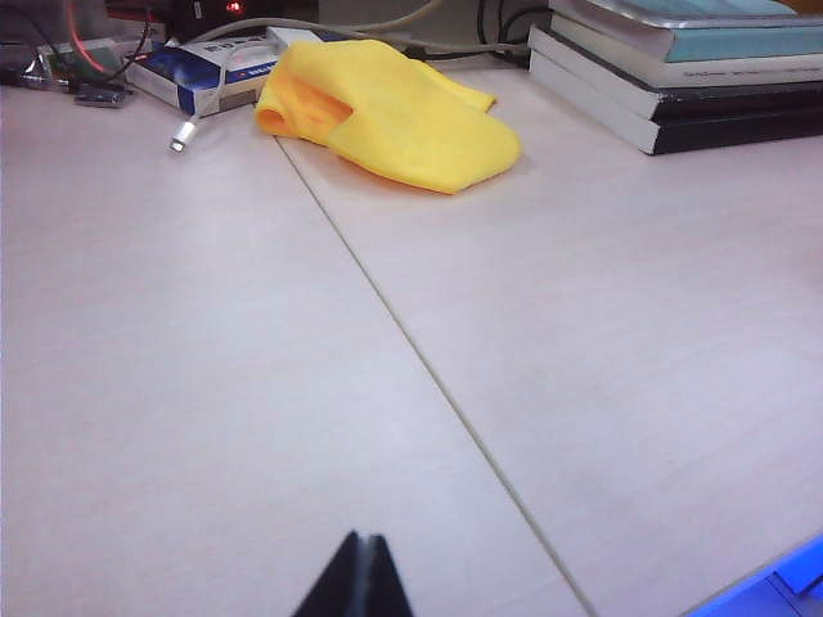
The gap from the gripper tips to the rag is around 39.7 cm.
